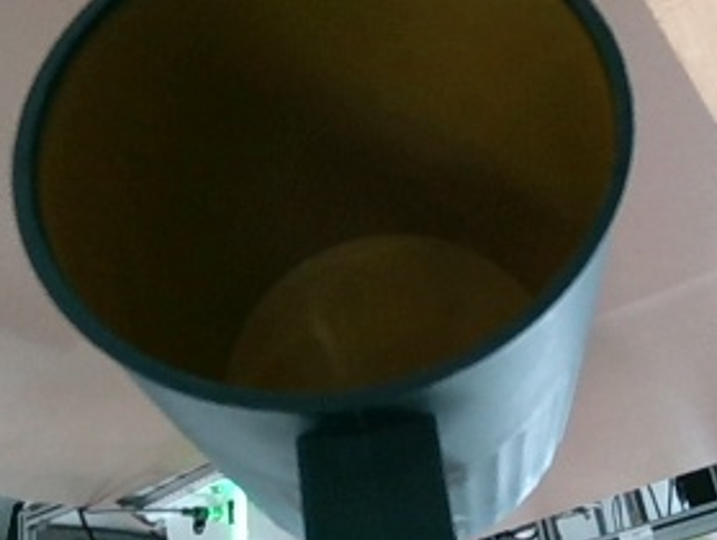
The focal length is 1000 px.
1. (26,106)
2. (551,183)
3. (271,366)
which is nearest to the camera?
(26,106)

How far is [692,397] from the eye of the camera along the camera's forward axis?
1227 mm

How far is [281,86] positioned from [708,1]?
429 mm

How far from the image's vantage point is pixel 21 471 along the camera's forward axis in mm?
1066

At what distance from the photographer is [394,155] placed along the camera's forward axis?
0.193 meters

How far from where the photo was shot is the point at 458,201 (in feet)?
0.656

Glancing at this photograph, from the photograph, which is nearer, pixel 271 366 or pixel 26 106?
pixel 26 106

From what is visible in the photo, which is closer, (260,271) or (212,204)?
(212,204)

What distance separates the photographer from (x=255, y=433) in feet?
0.393

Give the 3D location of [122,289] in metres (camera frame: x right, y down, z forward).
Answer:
(-0.035, 0.003, 0.155)

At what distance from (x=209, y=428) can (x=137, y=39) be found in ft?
0.192

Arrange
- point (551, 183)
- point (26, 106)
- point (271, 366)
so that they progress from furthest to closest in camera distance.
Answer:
point (271, 366)
point (551, 183)
point (26, 106)

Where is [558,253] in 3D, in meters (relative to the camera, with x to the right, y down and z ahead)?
(0.038, -0.003, 0.185)

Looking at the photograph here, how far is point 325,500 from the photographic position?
114 millimetres

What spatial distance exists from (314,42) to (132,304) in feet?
0.171

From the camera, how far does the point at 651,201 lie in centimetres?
75.6

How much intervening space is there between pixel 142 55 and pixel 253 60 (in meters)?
0.022

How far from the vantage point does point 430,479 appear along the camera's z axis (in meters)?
0.113

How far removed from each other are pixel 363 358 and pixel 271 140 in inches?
2.03

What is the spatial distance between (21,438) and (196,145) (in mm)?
879

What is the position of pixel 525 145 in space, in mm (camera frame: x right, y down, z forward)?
(30, -22, 174)

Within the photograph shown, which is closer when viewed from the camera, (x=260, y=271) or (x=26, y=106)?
(x=26, y=106)

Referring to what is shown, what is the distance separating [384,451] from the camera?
4.52 inches
